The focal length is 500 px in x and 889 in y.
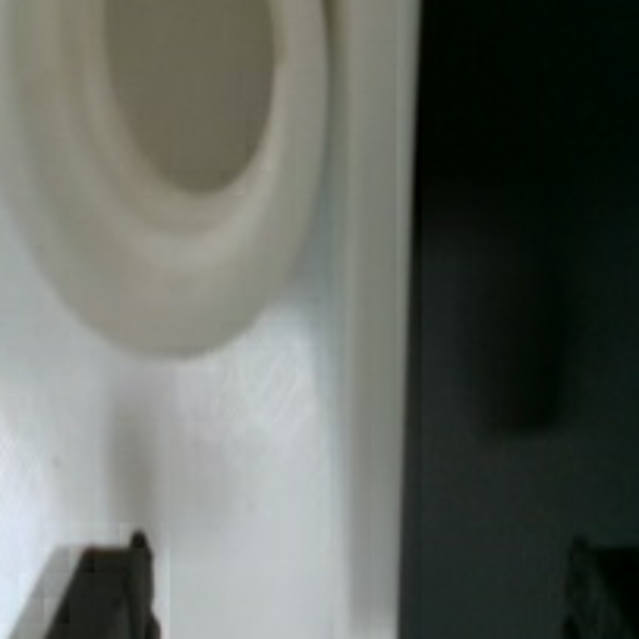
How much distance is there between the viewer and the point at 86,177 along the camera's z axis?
0.078 metres

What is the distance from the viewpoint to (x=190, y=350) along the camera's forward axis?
8.2 cm

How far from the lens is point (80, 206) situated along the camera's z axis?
0.254ft

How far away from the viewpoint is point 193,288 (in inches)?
3.22
